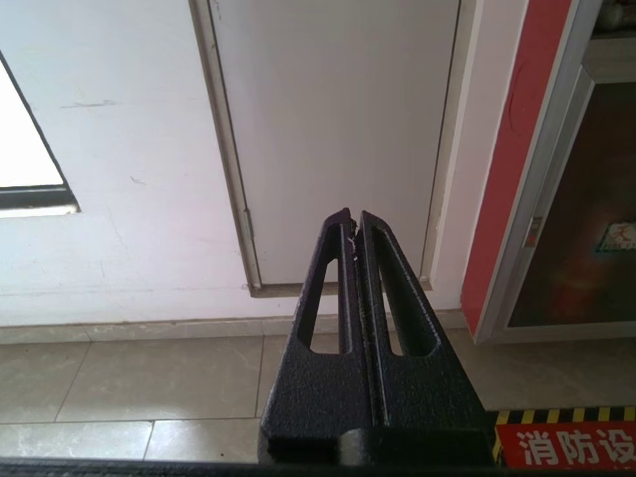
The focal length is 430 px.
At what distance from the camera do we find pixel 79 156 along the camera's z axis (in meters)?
1.059

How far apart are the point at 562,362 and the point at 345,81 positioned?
1.074 meters

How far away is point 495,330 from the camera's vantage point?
1191mm

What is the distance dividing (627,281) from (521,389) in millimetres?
426

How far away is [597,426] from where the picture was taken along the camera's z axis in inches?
46.22

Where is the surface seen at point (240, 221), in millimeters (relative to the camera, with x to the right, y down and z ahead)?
(-217, -48, 1218)

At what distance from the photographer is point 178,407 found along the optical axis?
1.295 meters

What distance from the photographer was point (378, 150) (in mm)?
1084

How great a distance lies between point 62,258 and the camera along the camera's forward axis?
1278 mm

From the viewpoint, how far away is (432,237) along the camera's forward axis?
1.258m

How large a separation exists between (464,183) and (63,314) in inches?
52.77

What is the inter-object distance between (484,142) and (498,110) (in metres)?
0.080

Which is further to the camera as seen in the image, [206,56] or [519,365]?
[519,365]

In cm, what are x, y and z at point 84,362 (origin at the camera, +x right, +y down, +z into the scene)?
(-78.7, 41.7, 143.7)

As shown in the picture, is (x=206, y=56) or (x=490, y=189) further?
(x=490, y=189)

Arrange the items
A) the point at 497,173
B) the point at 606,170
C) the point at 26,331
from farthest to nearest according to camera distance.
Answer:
the point at 26,331
the point at 497,173
the point at 606,170

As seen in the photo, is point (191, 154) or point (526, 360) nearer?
point (191, 154)

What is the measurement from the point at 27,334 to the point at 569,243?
1707mm

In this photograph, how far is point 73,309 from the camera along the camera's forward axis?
56.16 inches

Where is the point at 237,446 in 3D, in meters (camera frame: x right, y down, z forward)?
(-0.225, 0.582, 1.196)

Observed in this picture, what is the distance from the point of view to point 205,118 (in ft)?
3.266

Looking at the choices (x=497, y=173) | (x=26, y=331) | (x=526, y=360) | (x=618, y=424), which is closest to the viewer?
(x=497, y=173)

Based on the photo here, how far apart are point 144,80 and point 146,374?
0.922 metres
